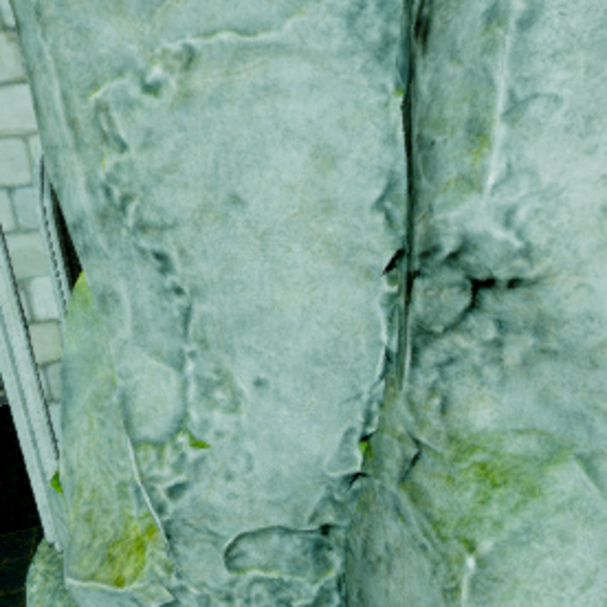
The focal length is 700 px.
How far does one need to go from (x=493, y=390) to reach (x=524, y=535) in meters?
0.30

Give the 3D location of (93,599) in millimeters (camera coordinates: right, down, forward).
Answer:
(-644, 915, 2214)

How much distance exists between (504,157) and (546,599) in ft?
2.93

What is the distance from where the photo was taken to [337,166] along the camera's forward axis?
1.56 meters

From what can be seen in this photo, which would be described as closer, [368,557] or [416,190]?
[416,190]

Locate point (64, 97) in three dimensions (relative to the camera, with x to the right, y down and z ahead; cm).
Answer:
(-54, -47, 163)

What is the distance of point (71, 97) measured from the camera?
1.62 m

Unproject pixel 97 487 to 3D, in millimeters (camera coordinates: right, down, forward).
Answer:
(-656, 591, 2303)

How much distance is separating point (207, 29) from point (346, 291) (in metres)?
0.64

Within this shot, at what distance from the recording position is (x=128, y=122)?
1.58 meters

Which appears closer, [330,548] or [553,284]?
[553,284]

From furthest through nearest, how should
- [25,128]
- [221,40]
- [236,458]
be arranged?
[25,128]
[236,458]
[221,40]

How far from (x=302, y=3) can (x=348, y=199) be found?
16.5 inches

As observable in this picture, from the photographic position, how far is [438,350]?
1509 mm

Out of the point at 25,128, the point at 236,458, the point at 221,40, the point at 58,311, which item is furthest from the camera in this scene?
the point at 58,311

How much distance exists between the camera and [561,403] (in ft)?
4.57

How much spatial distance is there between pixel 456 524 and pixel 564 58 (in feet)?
3.10

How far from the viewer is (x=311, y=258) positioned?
1.63 metres

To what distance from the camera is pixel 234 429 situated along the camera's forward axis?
1829 millimetres

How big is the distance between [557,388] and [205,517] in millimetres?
1008

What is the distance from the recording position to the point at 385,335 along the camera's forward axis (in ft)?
5.36

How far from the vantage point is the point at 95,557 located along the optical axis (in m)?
2.22

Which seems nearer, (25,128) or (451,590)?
(451,590)
